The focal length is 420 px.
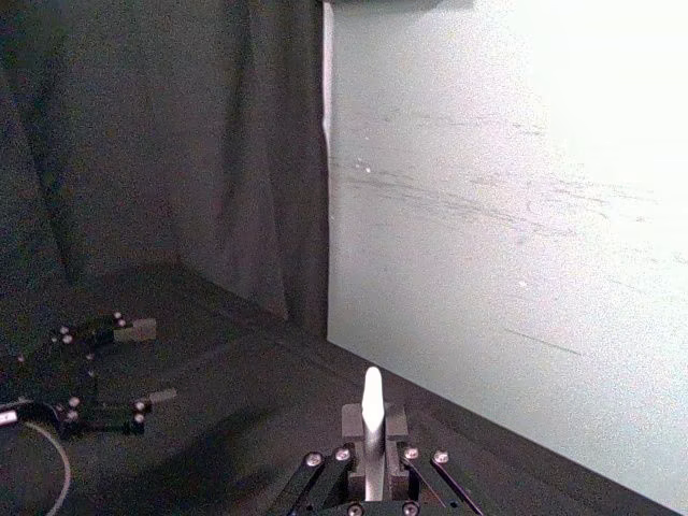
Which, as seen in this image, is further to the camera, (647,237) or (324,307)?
(324,307)

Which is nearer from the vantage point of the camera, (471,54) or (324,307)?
(471,54)

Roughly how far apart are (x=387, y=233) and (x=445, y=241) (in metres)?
0.123

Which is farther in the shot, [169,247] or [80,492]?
[169,247]

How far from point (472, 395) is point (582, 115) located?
521 millimetres

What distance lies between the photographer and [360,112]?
0.800 meters

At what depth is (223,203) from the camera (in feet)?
2.727

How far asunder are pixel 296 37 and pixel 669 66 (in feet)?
1.854

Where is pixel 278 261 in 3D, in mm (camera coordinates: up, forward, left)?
(-7, 918, 139)

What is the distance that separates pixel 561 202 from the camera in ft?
2.038

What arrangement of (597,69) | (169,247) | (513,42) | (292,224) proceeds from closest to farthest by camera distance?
(597,69), (513,42), (169,247), (292,224)

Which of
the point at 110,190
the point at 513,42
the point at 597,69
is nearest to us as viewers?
the point at 597,69

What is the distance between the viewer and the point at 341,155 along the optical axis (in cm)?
85.6

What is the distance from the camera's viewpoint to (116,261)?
76.9 cm

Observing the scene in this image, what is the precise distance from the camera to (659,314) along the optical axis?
0.581m

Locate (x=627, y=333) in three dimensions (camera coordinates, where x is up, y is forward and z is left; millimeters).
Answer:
(-110, 613, -415)

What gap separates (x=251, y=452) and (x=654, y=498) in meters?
0.652

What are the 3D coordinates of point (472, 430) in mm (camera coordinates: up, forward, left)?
(-175, 429, -132)

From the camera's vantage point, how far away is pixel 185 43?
69.8cm

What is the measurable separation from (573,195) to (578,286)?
139mm

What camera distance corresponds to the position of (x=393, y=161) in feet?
2.566

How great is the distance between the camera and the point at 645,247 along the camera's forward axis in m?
0.571

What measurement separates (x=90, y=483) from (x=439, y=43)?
723 mm
